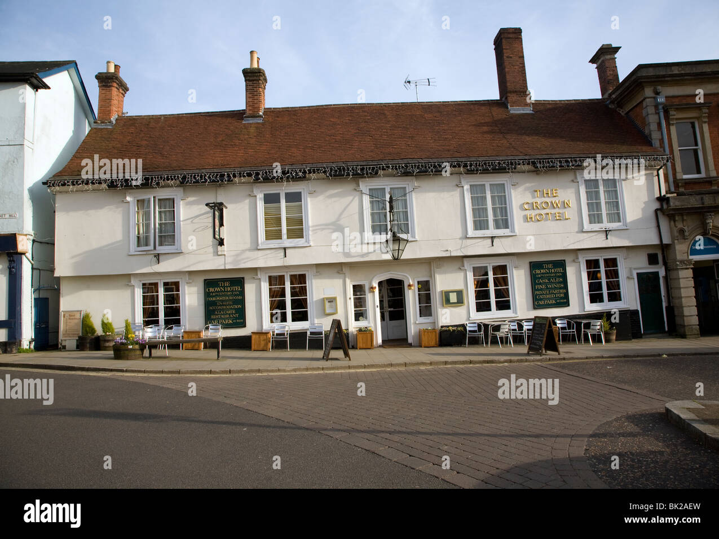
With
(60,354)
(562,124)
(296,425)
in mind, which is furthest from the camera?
(562,124)

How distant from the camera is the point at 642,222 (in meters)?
16.3

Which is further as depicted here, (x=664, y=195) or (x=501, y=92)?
(x=501, y=92)

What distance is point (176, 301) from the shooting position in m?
16.0

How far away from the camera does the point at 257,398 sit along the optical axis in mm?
8511

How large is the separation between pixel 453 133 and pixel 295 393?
12.8 meters

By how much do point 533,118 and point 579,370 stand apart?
11774 millimetres

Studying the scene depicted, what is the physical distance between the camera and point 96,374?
11.7 meters

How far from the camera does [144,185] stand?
15.6 meters

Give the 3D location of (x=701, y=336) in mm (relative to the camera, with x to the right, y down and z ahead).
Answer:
(11966, 2359, 15979)

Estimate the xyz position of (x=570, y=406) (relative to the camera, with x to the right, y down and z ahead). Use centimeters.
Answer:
(346, 225, 749)

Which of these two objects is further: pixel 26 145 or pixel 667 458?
pixel 26 145

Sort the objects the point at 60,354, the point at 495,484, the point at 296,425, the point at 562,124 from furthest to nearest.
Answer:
the point at 562,124 > the point at 60,354 > the point at 296,425 > the point at 495,484

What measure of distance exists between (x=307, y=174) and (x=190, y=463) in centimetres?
1184

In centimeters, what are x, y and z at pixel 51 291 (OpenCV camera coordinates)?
(-1132, 82, 1689)

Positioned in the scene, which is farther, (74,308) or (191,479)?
(74,308)

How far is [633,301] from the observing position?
16.3 meters

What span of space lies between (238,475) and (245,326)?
36.9 feet

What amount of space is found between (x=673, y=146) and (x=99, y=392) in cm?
1947

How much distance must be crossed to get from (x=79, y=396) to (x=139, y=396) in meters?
1.18

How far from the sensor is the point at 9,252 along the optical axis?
50.0 feet

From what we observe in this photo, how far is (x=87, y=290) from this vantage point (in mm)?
15835

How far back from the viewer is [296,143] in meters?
17.3
